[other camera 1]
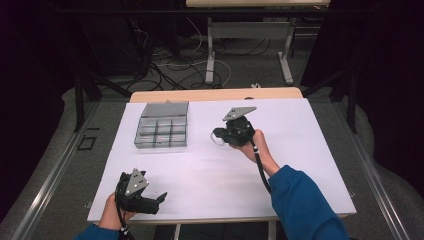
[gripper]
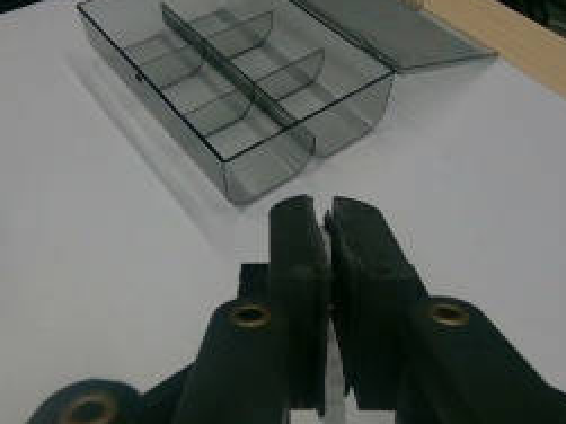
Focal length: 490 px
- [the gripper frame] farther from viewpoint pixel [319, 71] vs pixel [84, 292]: pixel [319, 71]
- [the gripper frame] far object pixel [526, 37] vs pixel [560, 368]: pixel [526, 37]
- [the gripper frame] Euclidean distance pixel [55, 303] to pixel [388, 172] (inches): 7.8
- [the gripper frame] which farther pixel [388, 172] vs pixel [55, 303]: pixel [388, 172]
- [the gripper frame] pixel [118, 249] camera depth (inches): 10.4
